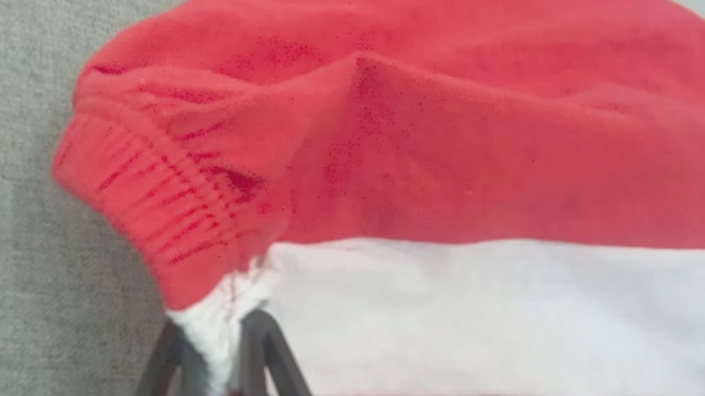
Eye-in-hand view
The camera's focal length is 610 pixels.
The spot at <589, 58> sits 21.4 cm from the camera.
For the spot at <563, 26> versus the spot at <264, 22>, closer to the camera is the spot at <264, 22>.
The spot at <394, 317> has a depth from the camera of 14.6 cm.
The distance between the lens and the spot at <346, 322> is 13.7 cm.
